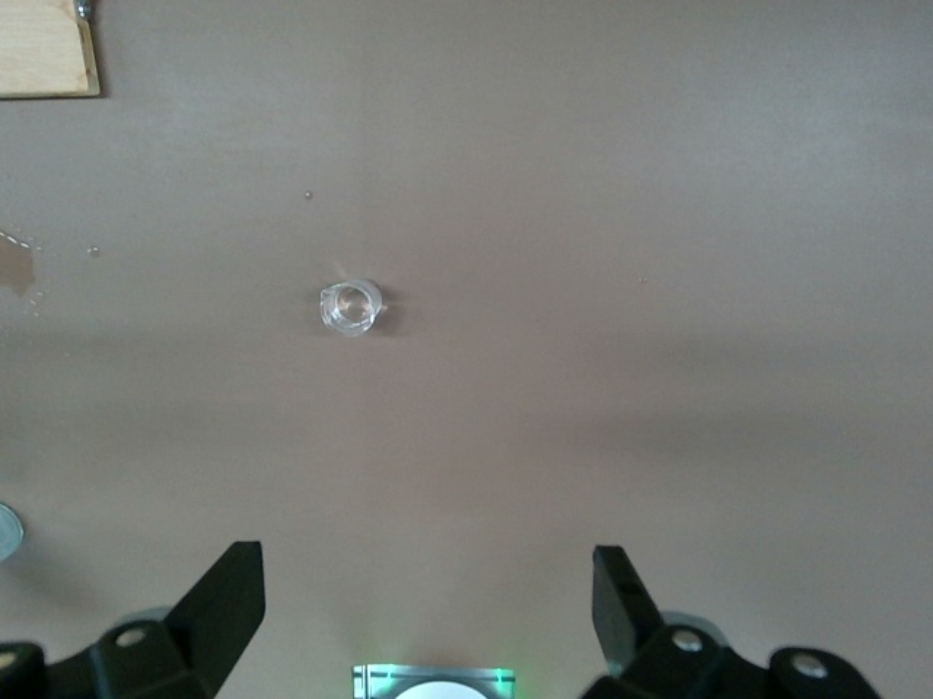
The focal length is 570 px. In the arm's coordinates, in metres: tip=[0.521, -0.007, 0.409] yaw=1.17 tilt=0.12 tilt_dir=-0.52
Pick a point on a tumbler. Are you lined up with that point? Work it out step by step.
Tumbler: pixel (350, 306)
Going straight down, the gripper lands at: (460, 316)
Error right in the picture ≈ -0.108 m
Error up in the picture ≈ 0.013 m
Picture right, in the arm's axes = (cos(yaw), sin(yaw)) = (cos(1.17), sin(1.17)) = (0.390, 0.921)
Picture up, in the arm's axes = (-sin(yaw), cos(yaw)) = (-0.921, 0.390)
Move = error right · picture right + error up · picture up = -0.108 · (0.390, 0.921) + 0.013 · (-0.921, 0.390) = (-0.054, -0.094) m
New position = tip + move = (0.521, -0.007) + (-0.054, -0.094) = (0.467, -0.101) m
Length of the move = √((-0.054)² + (-0.094)²) = 0.108 m
Lined up (within 0.02 m)? 0.108 ≥ 0.02, so no
